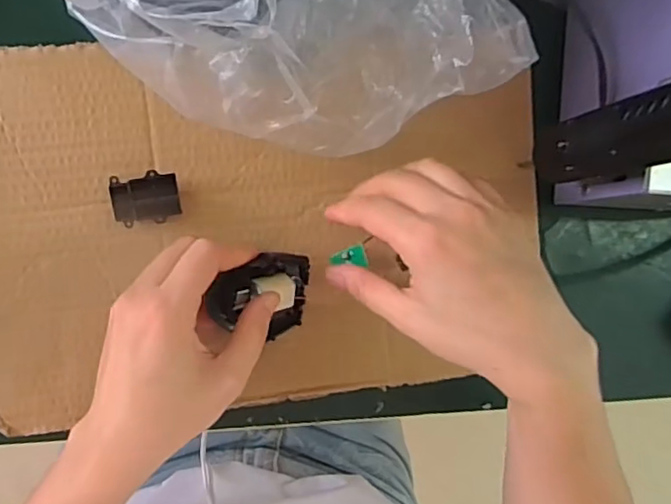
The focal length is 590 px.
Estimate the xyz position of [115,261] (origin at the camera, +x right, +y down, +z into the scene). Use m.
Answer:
(-0.128, 0.005, 0.331)

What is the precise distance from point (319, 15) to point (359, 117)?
54mm

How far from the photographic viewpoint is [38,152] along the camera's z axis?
0.320 meters

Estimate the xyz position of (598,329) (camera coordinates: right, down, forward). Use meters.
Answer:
(0.185, 0.056, 0.443)

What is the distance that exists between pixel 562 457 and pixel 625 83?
8.10 inches

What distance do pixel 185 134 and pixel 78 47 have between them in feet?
0.245

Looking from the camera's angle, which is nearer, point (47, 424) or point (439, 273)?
point (439, 273)

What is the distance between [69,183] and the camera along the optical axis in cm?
32.5

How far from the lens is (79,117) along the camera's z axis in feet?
1.067

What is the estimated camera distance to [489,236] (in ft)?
0.955

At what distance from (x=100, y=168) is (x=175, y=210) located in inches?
1.94

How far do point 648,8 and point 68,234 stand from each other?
33.6cm

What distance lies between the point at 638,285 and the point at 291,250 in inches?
9.77

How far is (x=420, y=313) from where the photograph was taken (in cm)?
30.0

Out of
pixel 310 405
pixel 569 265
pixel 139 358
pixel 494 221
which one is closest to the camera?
pixel 139 358

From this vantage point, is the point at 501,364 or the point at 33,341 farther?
the point at 33,341

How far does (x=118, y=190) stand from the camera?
12.67 inches

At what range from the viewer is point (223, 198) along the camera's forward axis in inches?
13.77

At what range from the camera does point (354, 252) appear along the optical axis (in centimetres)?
35.6

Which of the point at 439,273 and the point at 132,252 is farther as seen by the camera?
the point at 132,252

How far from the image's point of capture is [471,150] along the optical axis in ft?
1.346

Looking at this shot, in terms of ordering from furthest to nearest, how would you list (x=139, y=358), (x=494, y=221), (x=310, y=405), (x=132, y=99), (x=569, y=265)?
(x=569, y=265) → (x=310, y=405) → (x=132, y=99) → (x=494, y=221) → (x=139, y=358)

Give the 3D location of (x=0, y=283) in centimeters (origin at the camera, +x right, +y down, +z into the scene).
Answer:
(-18.9, 1.7, 31.4)
